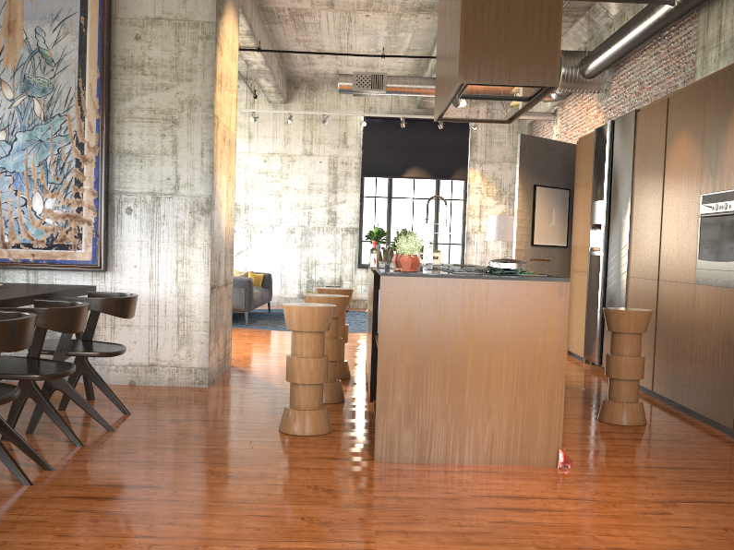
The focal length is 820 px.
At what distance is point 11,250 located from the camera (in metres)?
7.85

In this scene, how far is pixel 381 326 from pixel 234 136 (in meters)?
4.64

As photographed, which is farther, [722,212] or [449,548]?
[722,212]

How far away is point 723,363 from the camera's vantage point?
666cm

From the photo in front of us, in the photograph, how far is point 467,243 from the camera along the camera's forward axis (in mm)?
19154

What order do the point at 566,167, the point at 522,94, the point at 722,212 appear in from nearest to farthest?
the point at 522,94, the point at 722,212, the point at 566,167

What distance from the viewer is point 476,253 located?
19166 millimetres

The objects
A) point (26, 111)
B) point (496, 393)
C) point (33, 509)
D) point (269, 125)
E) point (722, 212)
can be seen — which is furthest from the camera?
point (269, 125)

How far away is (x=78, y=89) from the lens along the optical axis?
7.81 metres

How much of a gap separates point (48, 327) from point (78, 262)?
3.09m

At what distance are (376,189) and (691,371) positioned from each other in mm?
12537

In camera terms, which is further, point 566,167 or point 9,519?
point 566,167

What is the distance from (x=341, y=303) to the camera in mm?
7359

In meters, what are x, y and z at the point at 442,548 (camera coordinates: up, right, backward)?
(-1.30, 0.36, -3.84)

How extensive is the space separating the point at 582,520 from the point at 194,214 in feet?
16.2

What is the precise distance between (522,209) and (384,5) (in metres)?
4.06

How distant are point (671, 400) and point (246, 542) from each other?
5.16m

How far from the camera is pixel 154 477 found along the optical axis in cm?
487

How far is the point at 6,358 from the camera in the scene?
17.9ft

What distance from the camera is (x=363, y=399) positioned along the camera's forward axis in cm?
763

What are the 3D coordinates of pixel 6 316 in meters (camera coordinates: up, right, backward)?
(-0.23, -2.03, -4.62)

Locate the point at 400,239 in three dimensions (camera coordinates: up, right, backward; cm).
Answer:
(26, 24, -597)

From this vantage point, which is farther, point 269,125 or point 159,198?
point 269,125
